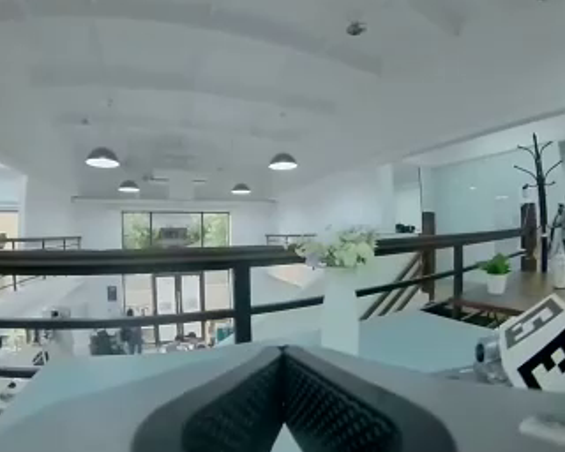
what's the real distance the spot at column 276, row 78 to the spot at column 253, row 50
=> ~0.77 metres
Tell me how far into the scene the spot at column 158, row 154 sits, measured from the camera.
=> ~5.46 metres
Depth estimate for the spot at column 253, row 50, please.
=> ~3.23 metres
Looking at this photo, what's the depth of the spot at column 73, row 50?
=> ~2.57 metres
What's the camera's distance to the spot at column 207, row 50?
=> ~3.14 metres
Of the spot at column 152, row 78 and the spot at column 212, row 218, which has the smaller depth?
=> the spot at column 152, row 78
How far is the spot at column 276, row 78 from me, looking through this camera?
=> ~3.94 metres
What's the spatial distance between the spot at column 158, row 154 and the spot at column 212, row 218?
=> ~1.91 metres
